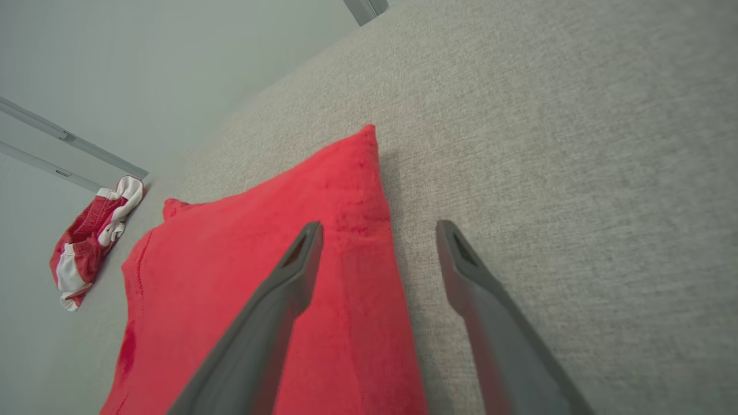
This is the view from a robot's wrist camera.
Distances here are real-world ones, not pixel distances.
(1) How far is the spot at pixel (115,234) from the spot at pixel (604,158)? Round it.
Solution: 58 cm
(2) How far from the camera would you say the spot at pixel (464,289) is? Round it.
Solution: 8 cm
(3) How far is the spot at pixel (100,358) beyond the spot at pixel (604,158) as seen from the camera? Round it.
Solution: 19 cm
(4) Of the spot at pixel (115,234) and the spot at pixel (572,142), is the latter farther from the camera?
Solution: no
(5) Which of these two is further from the camera: the spot at pixel (435,390), the spot at pixel (105,376)?
Solution: the spot at pixel (105,376)
(6) So how far is the spot at pixel (572,142) from the spot at pixel (105,376)? Round it.
Solution: 44 cm
